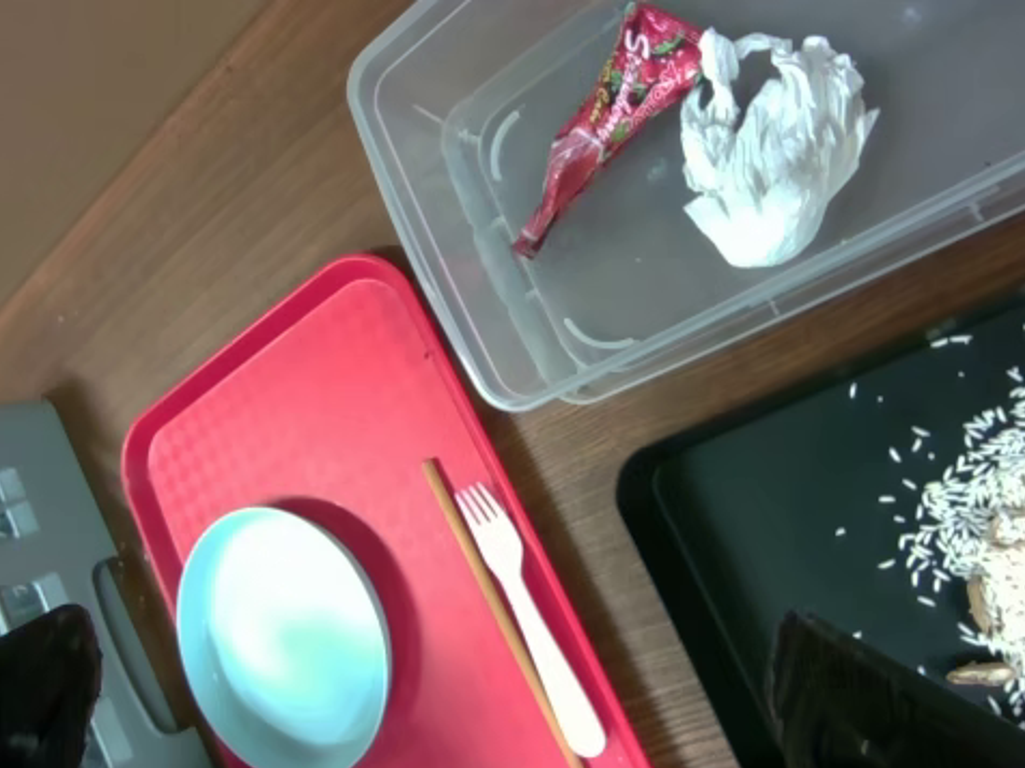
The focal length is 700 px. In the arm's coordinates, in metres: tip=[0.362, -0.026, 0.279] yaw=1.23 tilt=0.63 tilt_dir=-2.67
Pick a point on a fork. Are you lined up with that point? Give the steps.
Fork: pixel (485, 515)
Where the gripper would land if lowered straight down: (706, 453)
Gap right in the picture: about -0.120 m
Gap up in the picture: about -0.042 m
Picture right, in the arm's axes = (cos(yaw), sin(yaw)) = (cos(1.23), sin(1.23)) = (0.334, 0.942)
Picture up, in the arm's axes = (-sin(yaw), cos(yaw)) = (-0.942, 0.334)
Move = gap right * picture right + gap up * picture up = -0.120 * (0.334, 0.942) + (-0.042) * (-0.942, 0.334) = (-0.001, -0.127) m
Target = tip + move = (0.362, -0.026) + (-0.001, -0.127) = (0.361, -0.153) m
Length of the move = sqrt((-0.001)^2 + (-0.127)^2) = 0.127 m
Lined up (within 0.02 m)? 0.127 >= 0.02, so no
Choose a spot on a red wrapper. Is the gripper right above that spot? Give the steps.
Red wrapper: pixel (651, 67)
Where the gripper would land if lowered straight down: (706, 453)
Gap right in the picture: about -0.024 m
Gap up in the picture: about 0.191 m
Picture right, in the arm's axes = (cos(yaw), sin(yaw)) = (cos(1.23), sin(1.23)) = (0.334, 0.942)
Picture up, in the arm's axes = (-sin(yaw), cos(yaw)) = (-0.942, 0.334)
Move = gap right * picture right + gap up * picture up = -0.024 * (0.334, 0.942) + 0.191 * (-0.942, 0.334) = (-0.188, 0.041) m
Target = tip + move = (0.362, -0.026) + (-0.188, 0.041) = (0.174, 0.015) m
Length of the move = sqrt((-0.188)^2 + 0.041^2) = 0.192 m
Lined up (within 0.02 m)? 0.192 >= 0.02, so no
